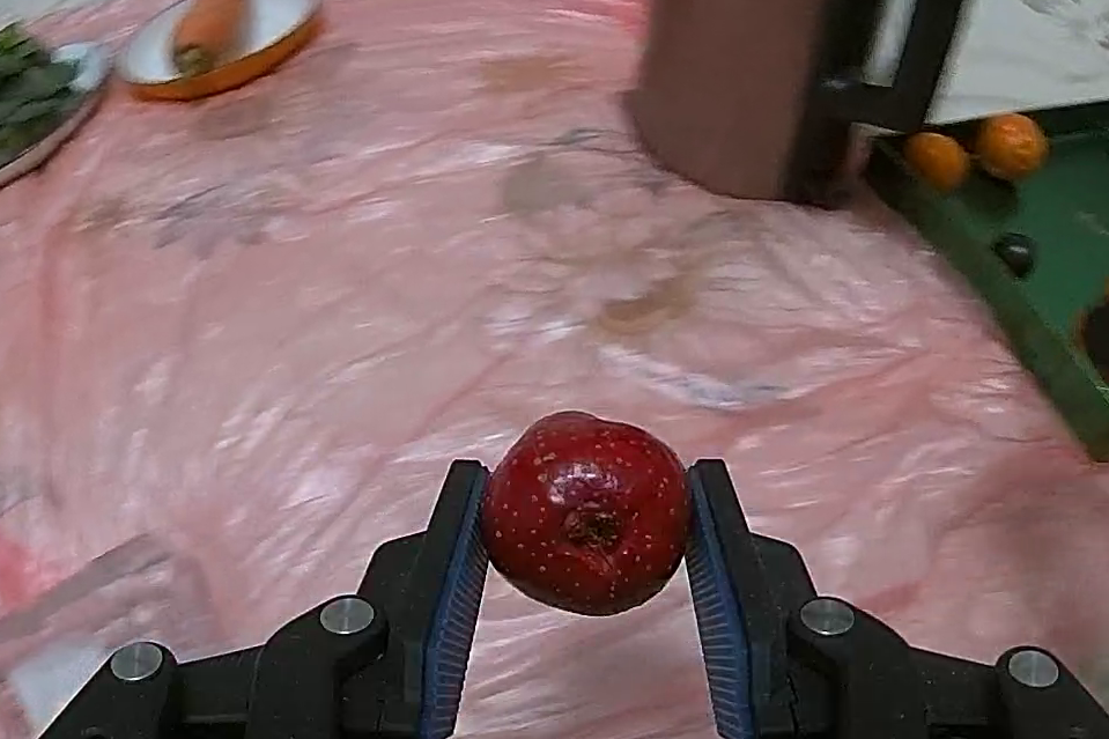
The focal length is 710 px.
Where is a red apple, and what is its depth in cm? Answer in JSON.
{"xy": [586, 527], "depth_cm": 9.4}
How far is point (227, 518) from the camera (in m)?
0.248
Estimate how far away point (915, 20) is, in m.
0.260
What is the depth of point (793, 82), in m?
0.340
